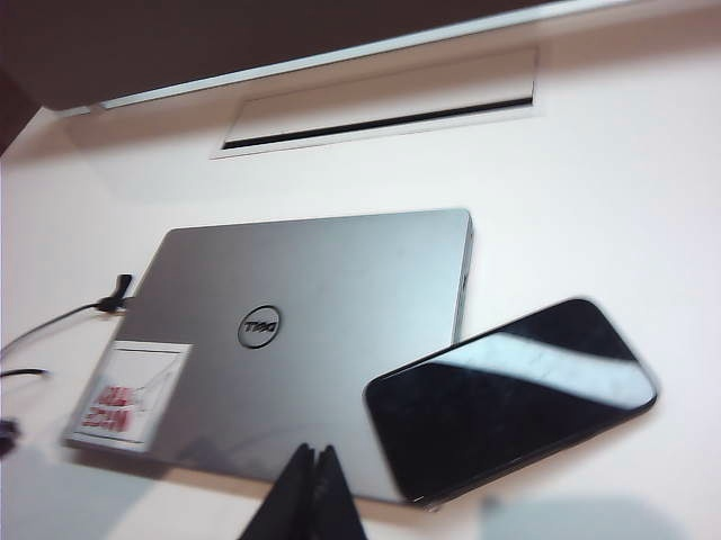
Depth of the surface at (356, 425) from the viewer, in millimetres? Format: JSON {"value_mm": 340}
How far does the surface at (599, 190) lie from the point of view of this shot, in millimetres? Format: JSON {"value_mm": 402}
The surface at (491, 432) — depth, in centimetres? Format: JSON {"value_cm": 30.0}
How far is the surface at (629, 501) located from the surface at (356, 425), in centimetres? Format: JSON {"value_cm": 16.2}
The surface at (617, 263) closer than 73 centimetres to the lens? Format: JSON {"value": true}
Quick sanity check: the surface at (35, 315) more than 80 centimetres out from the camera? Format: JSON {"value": false}
